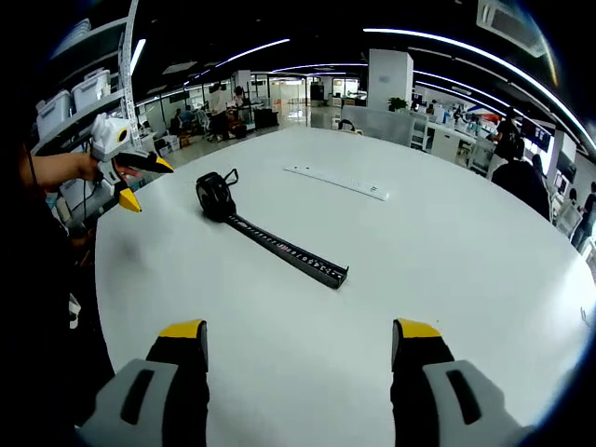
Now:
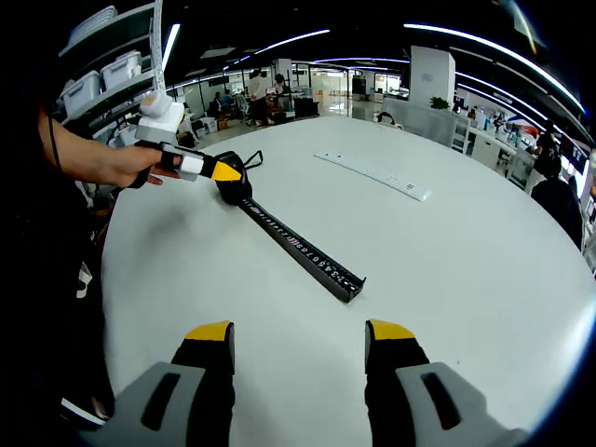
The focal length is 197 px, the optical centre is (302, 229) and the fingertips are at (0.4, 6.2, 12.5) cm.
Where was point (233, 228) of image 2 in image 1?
[221, 243]
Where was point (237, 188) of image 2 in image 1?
[223, 206]
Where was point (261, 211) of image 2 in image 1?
[248, 225]
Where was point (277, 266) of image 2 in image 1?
[266, 269]
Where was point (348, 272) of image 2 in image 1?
[333, 264]
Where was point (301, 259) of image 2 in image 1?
[292, 260]
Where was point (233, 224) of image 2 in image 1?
[221, 239]
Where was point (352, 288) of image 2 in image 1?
[339, 276]
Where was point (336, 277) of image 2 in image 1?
[324, 270]
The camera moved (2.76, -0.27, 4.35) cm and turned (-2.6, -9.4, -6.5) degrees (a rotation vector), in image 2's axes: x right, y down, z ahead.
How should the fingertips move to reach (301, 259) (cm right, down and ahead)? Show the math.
Same point in image 1: (292, 260)
Lens distortion: small
Corrected for the turn = (292, 260) rotated by (2.6, 9.4, 6.5) degrees = (321, 252)
Parallax in x = 321 - 301 = 20 px
Pixels from centre = 321 - 302 = 19 px
Depth = (focal length · move right - pixels from centre · move ahead) / parallax = (197 · 2.76 - 19 · 4.35) / 20 = (543.72 - 82.65) / 20 = 461.07 / 20 = 23.1 cm
Right of the camera = (x - centre x) · depth / focal length = (301 - 302) · 23.1 / 197 = -0.1 cm
Down from the camera = (y - centre y) · depth / focal length = (259 - 229) · 23.1 / 197 = 3.5 cm
Offset = (right, down, depth) - fingertips = (-0.1, 3.5, 23.1) - (0.4, 6.2, 12.5) = (-0.5, -2.7, 10.6) cm
Between the fingers? no
